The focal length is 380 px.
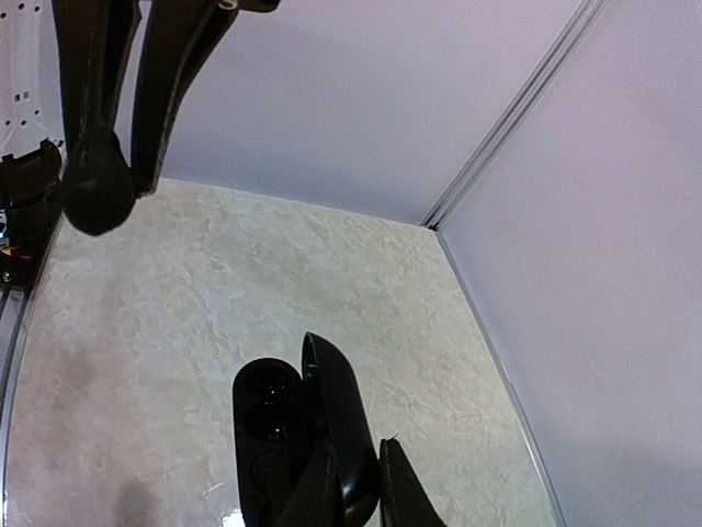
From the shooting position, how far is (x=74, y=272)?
1.248 ft

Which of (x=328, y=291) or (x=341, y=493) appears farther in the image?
(x=328, y=291)

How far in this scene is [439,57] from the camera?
56.7 centimetres

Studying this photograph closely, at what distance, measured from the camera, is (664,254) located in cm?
40.7

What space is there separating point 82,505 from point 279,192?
0.614m

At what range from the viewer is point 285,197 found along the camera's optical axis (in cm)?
72.8

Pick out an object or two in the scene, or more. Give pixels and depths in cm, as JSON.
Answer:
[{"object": "black charging case", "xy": [287, 434], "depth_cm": 10.4}]

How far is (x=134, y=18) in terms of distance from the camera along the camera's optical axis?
3.34 inches

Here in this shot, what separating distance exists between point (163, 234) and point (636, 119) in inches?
29.49

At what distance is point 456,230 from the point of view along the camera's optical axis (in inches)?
31.91

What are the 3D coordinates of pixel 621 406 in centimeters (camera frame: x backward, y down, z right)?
(-42.9, 21.5, 40.0)

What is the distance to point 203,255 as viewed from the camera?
499 mm

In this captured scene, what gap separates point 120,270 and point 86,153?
1.424 feet

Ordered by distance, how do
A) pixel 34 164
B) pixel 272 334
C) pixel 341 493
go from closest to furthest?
pixel 341 493, pixel 34 164, pixel 272 334

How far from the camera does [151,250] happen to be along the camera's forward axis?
46.1cm

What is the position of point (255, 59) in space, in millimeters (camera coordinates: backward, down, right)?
(-506, -311, -150)

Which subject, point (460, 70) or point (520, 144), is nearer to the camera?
point (460, 70)

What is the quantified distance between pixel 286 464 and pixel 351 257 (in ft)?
1.796
